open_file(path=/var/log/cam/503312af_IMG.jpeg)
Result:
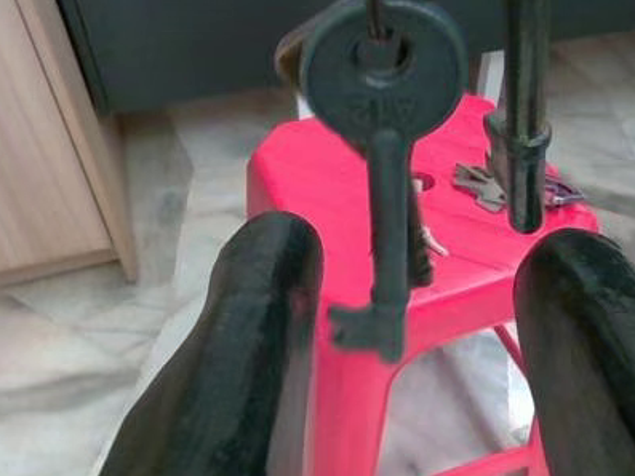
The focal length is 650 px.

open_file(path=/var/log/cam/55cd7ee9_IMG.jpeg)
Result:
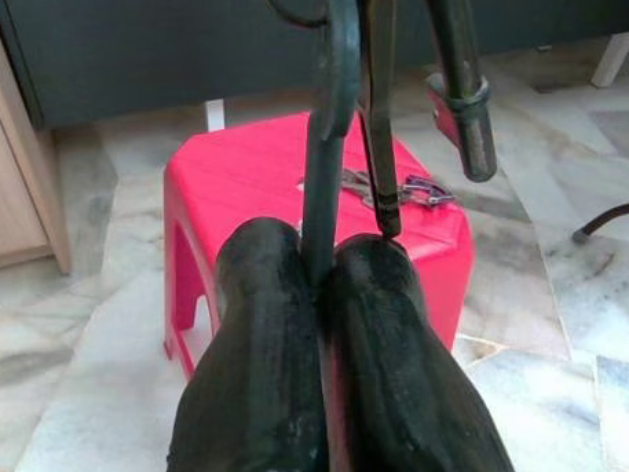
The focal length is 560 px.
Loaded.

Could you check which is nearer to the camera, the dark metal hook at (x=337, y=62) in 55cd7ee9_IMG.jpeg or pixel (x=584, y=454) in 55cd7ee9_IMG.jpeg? the dark metal hook at (x=337, y=62) in 55cd7ee9_IMG.jpeg
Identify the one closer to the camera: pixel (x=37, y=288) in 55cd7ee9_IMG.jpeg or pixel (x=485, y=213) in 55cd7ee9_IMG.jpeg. pixel (x=37, y=288) in 55cd7ee9_IMG.jpeg
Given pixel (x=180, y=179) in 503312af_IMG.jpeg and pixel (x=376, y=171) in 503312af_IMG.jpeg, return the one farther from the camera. pixel (x=180, y=179) in 503312af_IMG.jpeg
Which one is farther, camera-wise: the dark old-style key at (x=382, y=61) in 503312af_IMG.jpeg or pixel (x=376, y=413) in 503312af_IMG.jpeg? pixel (x=376, y=413) in 503312af_IMG.jpeg
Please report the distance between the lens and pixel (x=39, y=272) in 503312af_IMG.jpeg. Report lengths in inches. roughly 42.6 inches
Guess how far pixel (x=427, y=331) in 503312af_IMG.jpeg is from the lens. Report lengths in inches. roughly 20.8 inches
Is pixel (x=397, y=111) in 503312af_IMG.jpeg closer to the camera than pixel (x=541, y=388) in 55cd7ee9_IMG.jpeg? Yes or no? yes
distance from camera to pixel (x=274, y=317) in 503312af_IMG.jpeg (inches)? roughly 3.0 inches
